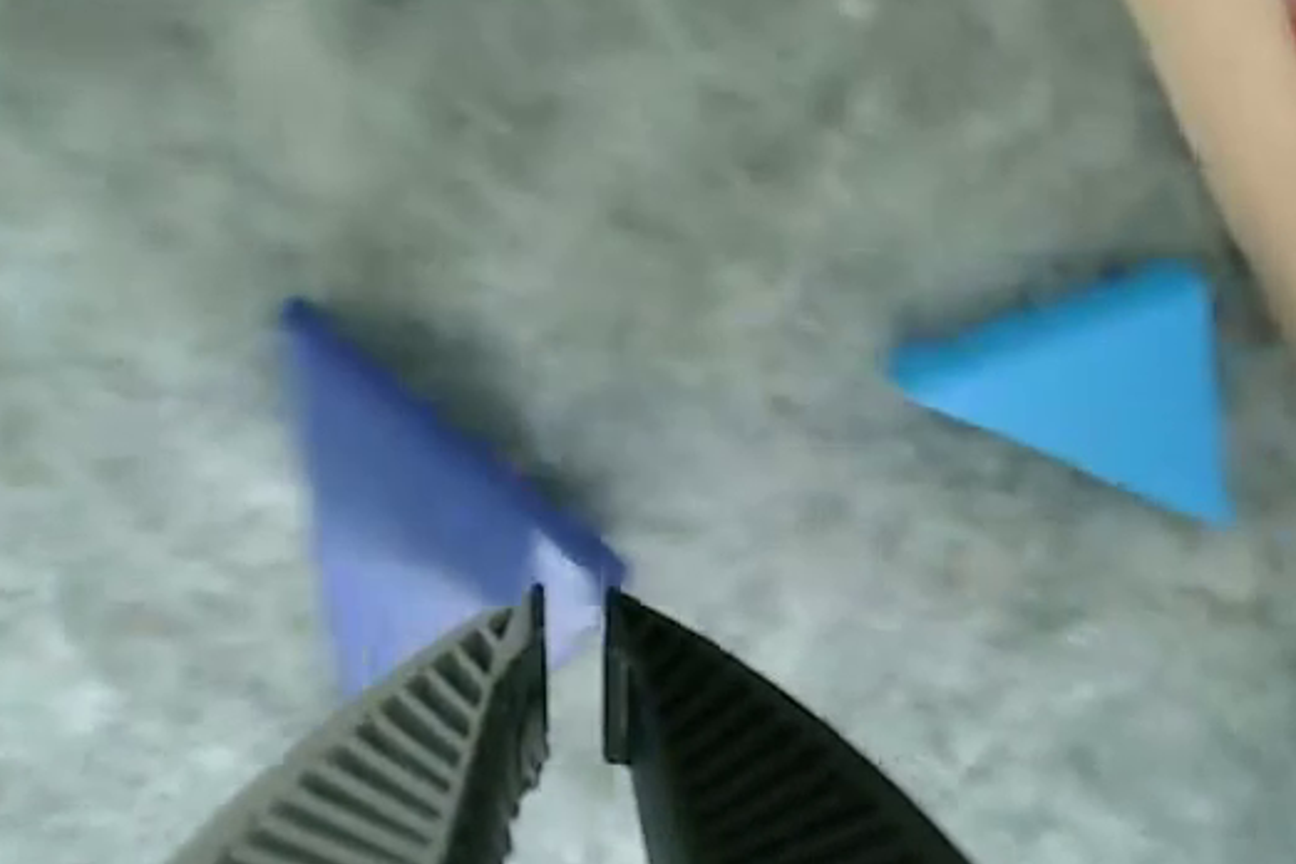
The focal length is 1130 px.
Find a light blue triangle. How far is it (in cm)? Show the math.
Location: (1091, 383)
Edges: (940, 413), (1220, 389)
Apparent span = sqrt((1220 - 940)^2 + (413 - 389)^2) = 281 px
Actual span: about 3.5 cm
Distance from the camera = focal length * actual span / apparent span = 1130 * 3.5 / 281 = 14.1 cm
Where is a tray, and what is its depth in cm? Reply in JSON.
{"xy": [1227, 100], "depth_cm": 12.0}
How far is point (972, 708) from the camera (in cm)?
17.1
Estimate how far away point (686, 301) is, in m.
0.134
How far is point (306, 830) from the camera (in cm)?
8.8
